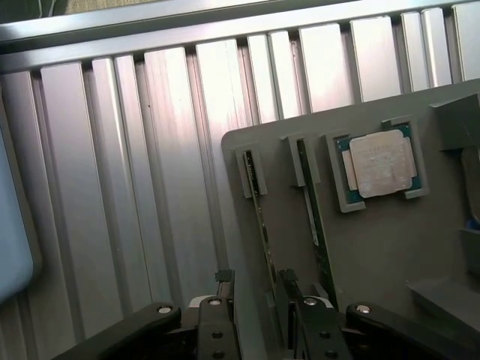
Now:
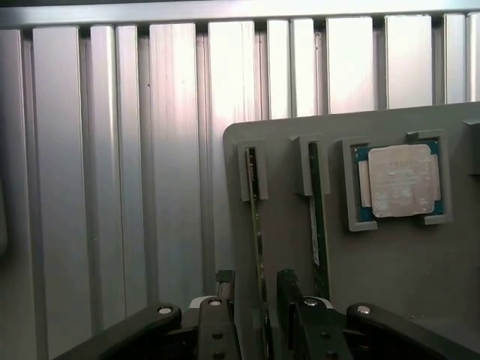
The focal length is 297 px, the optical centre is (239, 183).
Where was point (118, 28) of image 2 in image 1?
[116, 59]
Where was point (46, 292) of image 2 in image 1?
[80, 301]
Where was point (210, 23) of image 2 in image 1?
[197, 45]
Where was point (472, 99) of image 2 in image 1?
[435, 85]
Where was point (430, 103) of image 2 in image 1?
[399, 93]
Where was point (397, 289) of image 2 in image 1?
[390, 258]
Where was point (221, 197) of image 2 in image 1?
[226, 197]
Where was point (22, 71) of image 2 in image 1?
[36, 107]
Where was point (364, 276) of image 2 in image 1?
[359, 251]
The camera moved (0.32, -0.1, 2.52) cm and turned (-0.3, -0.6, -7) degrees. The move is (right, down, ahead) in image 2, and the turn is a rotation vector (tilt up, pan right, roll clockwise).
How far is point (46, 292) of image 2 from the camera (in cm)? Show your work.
Match in image 1: (80, 301)
Lens distortion: small
Corrected for the turn = (80, 301) rotated by (0.3, 0.6, 7) degrees = (71, 279)
Parallax in x = 71 - 46 = 25 px
Pixels from centre = 71 - 239 = -168 px
Depth = (focal length * move right - pixels from centre * move ahead) / parallax = (297 * 0.32 - (-168) * 2.52) / 25 = (95.04 - (-423.36)) / 25 = 518.4 / 25 = 20.7 cm
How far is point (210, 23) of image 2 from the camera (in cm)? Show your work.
Match in image 1: (197, 45)
Lens distortion: small
Corrected for the turn = (197, 45) rotated by (0.3, 0.6, 7) degrees = (217, 39)
Parallax in y = 39 - 23 = 16 px
Pixels from centre = 39 - 183 = -144 px
Depth = (focal length * move down - pixels from centre * move ahead) / parallax = (297 * (-0.1) - (-144) * 2.52) / 16 = (-29.7 - (-362.88)) / 16 = 333.18 / 16 = 20.8 cm
